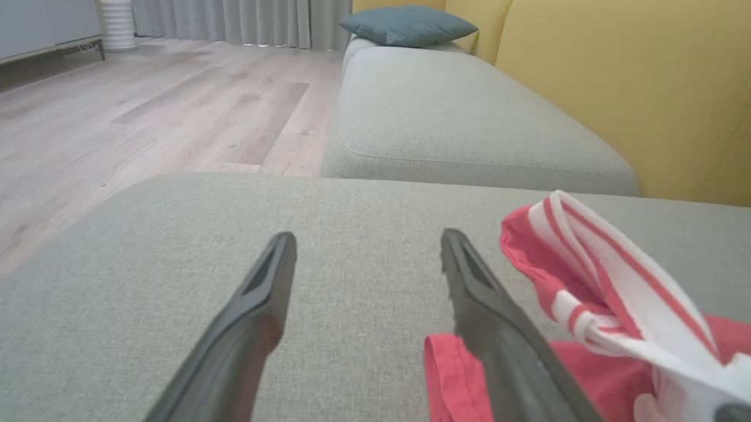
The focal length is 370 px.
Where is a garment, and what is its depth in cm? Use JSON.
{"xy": [608, 293], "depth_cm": 12.5}
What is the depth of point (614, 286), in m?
0.123
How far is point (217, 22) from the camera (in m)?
3.432
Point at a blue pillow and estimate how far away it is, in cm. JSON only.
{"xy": [409, 24], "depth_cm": 156.7}
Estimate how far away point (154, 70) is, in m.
2.357
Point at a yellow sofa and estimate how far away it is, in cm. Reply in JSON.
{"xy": [677, 65], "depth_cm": 62.0}
